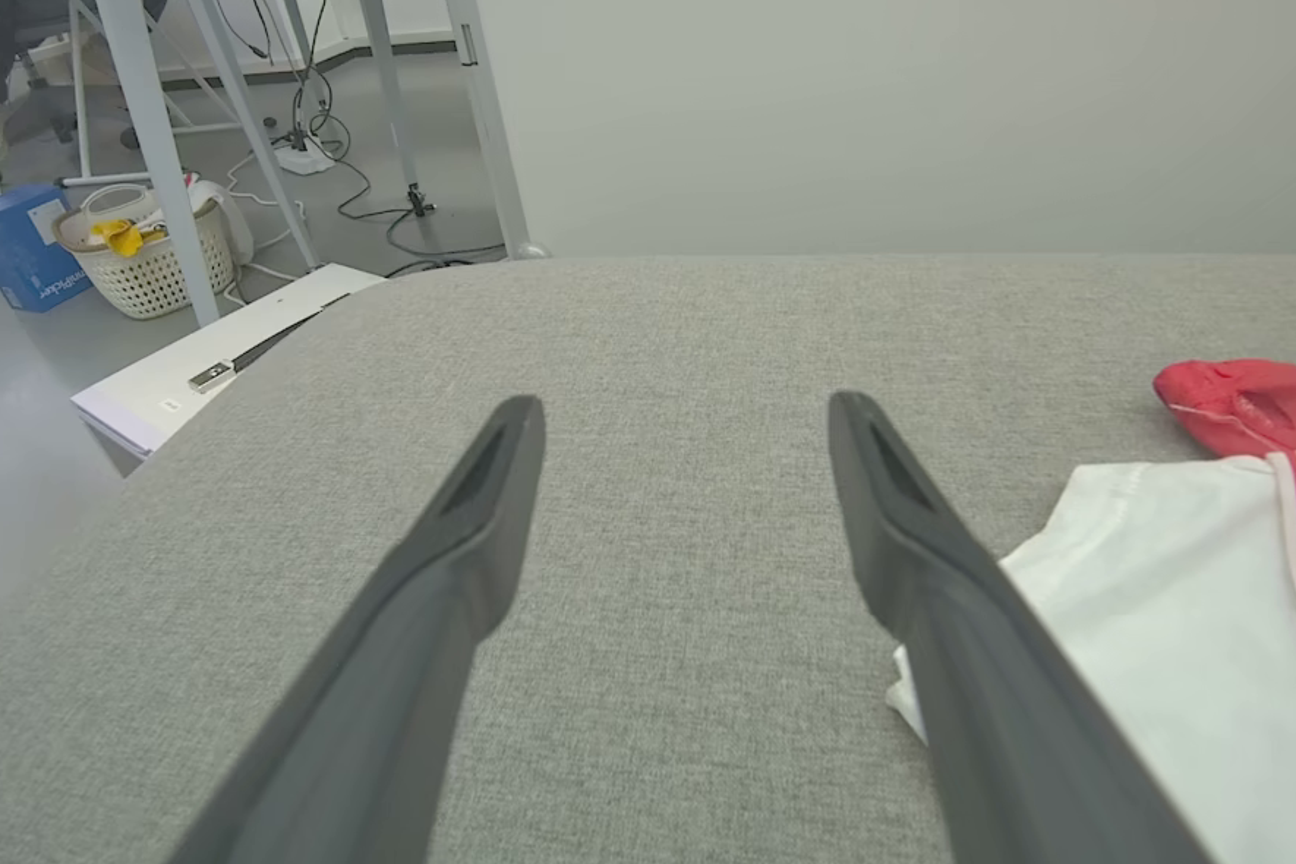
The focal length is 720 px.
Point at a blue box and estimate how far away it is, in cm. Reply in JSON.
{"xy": [37, 273], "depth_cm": 114.1}
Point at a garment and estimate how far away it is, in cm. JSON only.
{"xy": [1150, 573], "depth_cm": 19.2}
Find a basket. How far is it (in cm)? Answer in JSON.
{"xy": [141, 280], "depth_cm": 104.9}
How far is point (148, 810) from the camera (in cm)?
17.6
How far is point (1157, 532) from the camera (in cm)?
20.2
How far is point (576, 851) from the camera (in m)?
0.158
